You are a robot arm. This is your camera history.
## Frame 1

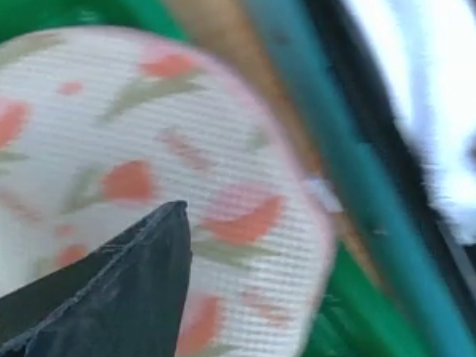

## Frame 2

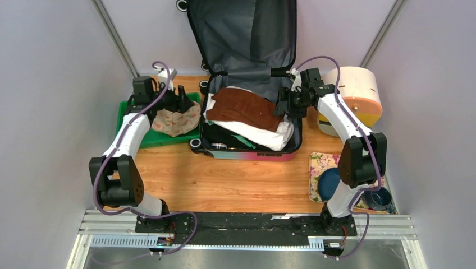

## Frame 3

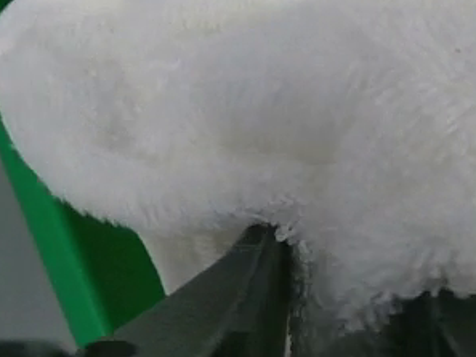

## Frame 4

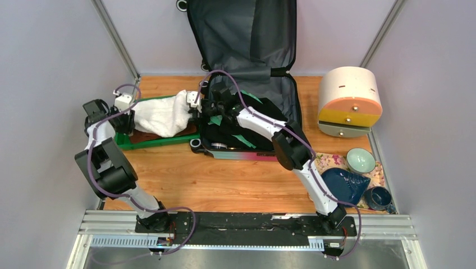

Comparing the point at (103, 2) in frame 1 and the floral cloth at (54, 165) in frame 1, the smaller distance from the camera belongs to the floral cloth at (54, 165) in frame 1.
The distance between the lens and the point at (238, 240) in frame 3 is 12.3 centimeters.
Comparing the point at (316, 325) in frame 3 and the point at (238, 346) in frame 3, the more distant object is the point at (316, 325) in frame 3.
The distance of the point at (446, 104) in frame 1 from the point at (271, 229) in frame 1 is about 7.2 centimeters.
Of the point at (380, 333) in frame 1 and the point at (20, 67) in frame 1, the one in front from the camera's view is the point at (20, 67) in frame 1.
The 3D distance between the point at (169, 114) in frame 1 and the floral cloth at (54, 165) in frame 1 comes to 3.8 centimeters.
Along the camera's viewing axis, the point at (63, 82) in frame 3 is 15.1 centimeters out.
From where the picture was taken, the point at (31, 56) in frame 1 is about 22.3 centimeters away.
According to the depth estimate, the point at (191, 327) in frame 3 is 8.6 centimeters from the camera.
